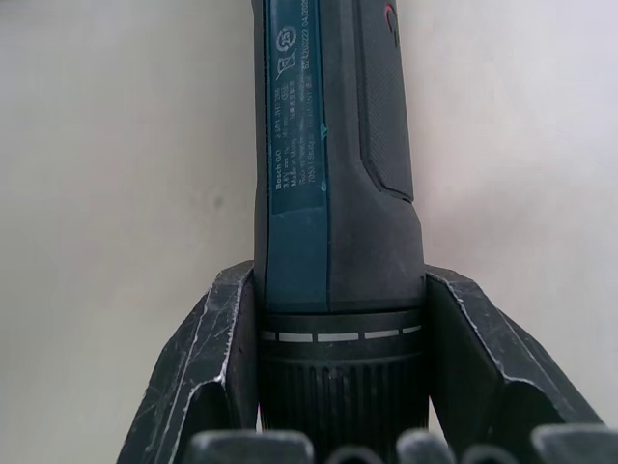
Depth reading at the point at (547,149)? Maybe 10.7 centimetres.
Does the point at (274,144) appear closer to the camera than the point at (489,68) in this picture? Yes.
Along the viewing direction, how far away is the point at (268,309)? About 7.6 centimetres from the camera.
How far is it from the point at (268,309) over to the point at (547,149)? I get 8.9 centimetres.
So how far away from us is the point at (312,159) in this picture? About 7.5 centimetres.
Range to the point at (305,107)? Roughly 7.7 centimetres from the viewpoint.
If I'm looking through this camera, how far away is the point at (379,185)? Close to 7.6 centimetres.
